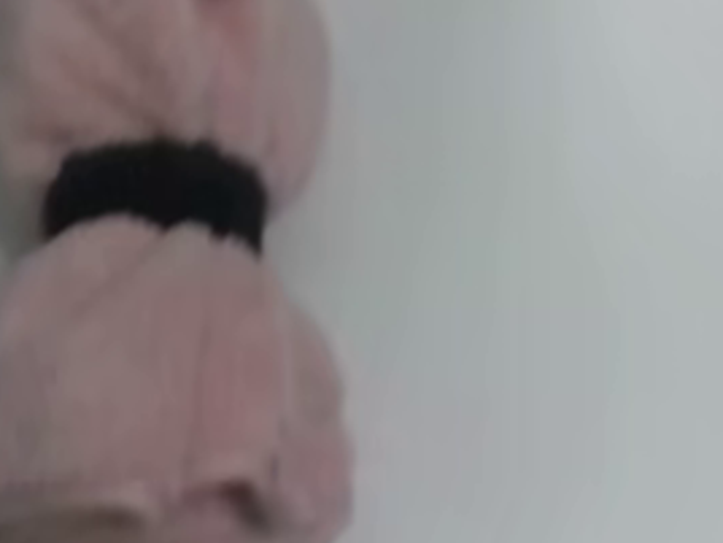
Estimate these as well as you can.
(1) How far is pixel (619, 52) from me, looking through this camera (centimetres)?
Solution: Depth: 50.3 centimetres.
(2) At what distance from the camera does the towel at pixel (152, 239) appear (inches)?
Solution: Somewhere near 15.0 inches.
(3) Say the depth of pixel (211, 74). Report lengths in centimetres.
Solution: Depth: 39.9 centimetres.
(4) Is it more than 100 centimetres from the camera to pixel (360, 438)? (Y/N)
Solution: N
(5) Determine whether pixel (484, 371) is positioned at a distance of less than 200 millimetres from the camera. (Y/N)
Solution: N
